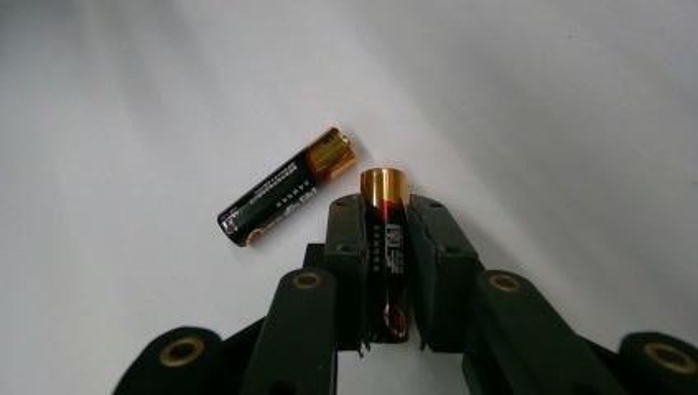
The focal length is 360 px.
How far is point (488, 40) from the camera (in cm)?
13.0
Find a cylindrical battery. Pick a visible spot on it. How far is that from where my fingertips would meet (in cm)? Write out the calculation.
Where the fingertips would meet: at (377, 218), depth ≈ 11.2 cm
Cylindrical battery: at (318, 163), depth ≈ 11.3 cm
Forward = object depth - fingertip depth = 11.3 - 11.2 = 0.1 cm
Right of the fingertips ≈ -1.8 cm
Down from the fingertips ≈ -1.7 cm
Straight-line distance = √(forward² + right² + down²) = √(0.1² + (-1.8)² + (-1.7)²) = 2.5 cm
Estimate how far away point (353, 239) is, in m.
0.075
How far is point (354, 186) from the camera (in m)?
0.124
